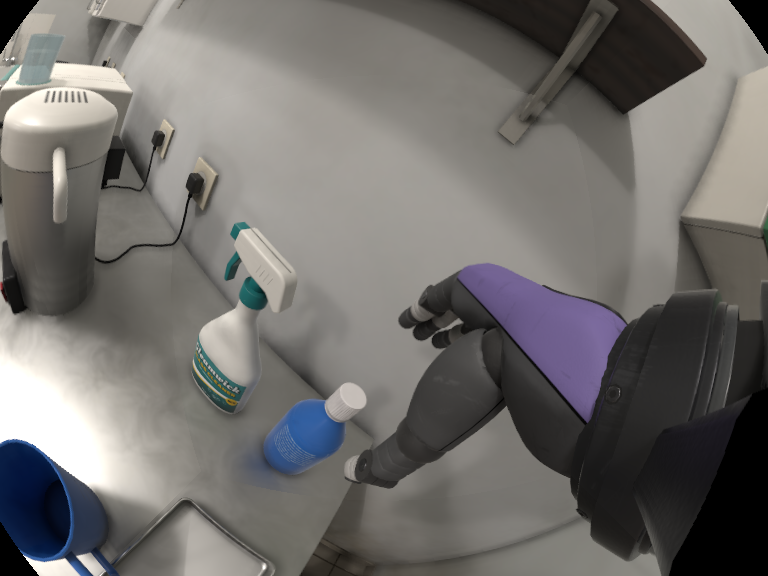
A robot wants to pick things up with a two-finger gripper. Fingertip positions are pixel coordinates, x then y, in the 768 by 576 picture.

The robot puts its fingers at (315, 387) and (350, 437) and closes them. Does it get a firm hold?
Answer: Yes

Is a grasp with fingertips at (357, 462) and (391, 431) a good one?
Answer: No

